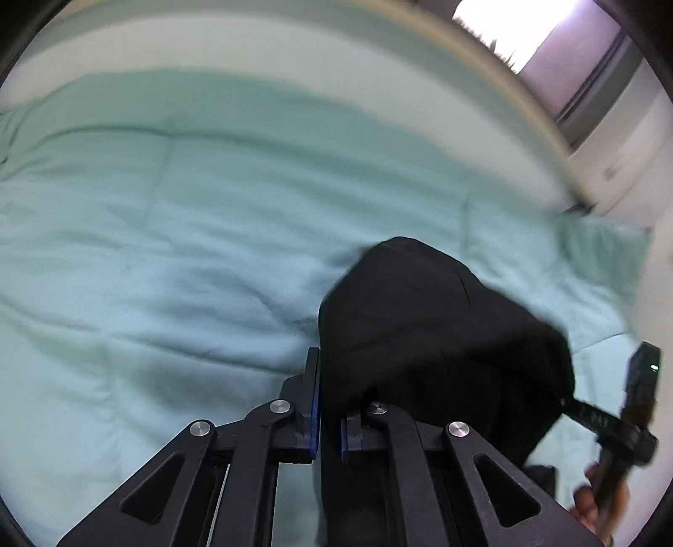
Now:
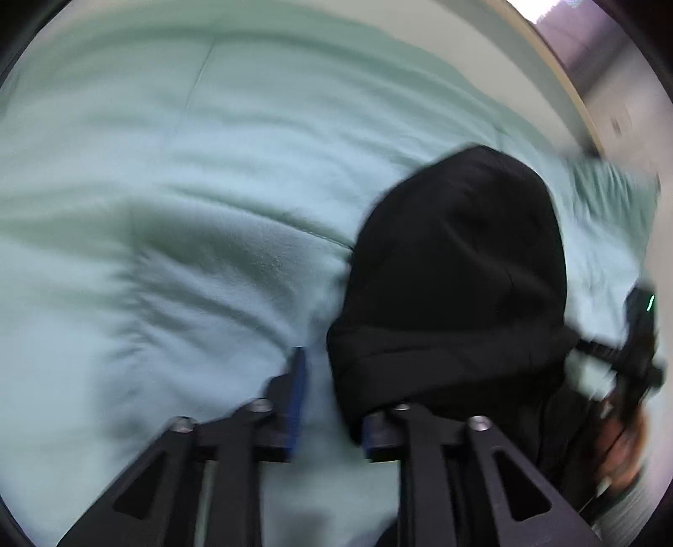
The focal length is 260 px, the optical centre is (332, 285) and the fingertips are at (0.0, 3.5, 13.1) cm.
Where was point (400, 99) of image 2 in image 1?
[351, 199]
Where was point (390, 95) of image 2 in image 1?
[340, 196]
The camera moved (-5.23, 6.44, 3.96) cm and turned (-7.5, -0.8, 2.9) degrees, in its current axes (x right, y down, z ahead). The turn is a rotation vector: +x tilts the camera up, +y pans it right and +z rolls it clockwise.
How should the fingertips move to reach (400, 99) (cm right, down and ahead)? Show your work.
Same point in image 1: (351, 199)
Lens distortion: too large to triangulate
Estimated depth ≈ 20.7 cm
Right of the camera ≈ 6.9 cm
Down from the camera ≈ -18.8 cm
Offset = (right, down, depth) − fingertips = (6.9, -18.8, 20.7) − (0.0, 3.5, 13.1) = (6.9, -22.3, 7.6) cm
Between the fingers? no
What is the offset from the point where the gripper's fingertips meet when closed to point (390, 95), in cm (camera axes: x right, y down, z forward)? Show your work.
Same point in image 1: (340, 196)
Lens distortion: too large to triangulate
Estimated depth ≈ 20.3 cm
Right of the camera ≈ 5.8 cm
Down from the camera ≈ -18.9 cm
Offset = (right, down, depth) − fingertips = (5.8, -18.9, 20.3) − (0.0, 3.5, 13.1) = (5.8, -22.4, 7.2) cm
Between the fingers? no
